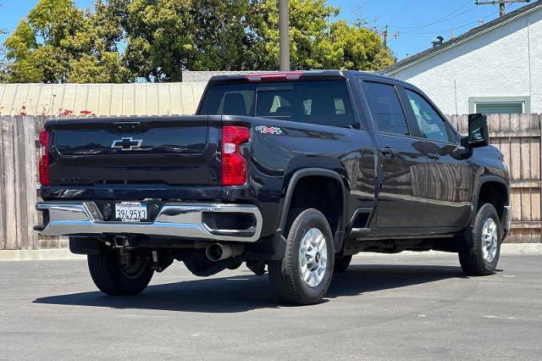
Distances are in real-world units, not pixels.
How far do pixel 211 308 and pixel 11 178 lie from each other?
25.3 feet

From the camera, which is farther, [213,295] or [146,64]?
[146,64]

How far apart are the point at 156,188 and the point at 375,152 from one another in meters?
2.34

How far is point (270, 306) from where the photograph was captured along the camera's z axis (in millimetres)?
8625

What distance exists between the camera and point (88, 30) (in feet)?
181

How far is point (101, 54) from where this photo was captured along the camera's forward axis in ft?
177

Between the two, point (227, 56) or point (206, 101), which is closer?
point (206, 101)

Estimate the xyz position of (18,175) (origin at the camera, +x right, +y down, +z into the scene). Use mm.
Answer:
(-3879, -71, 15258)

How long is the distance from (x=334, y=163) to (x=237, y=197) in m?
1.31

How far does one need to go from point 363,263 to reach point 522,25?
10.9 m

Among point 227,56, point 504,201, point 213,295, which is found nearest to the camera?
point 213,295

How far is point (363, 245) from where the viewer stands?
9.81 meters

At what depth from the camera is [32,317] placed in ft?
25.9

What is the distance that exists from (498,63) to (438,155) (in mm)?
13013

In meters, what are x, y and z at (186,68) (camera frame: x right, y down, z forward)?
(-4.50, -5.99, 53.09)

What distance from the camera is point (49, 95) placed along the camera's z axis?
1123 inches

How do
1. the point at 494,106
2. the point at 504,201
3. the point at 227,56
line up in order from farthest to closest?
1. the point at 227,56
2. the point at 494,106
3. the point at 504,201

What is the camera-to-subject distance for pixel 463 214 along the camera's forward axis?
1094 cm

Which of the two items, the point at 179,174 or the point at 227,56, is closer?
the point at 179,174

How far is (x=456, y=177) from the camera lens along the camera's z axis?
10.8 m

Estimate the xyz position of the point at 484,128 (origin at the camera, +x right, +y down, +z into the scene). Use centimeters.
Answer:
(238, -58, 1105)

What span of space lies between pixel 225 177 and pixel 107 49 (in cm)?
4858

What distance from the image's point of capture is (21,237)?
606 inches
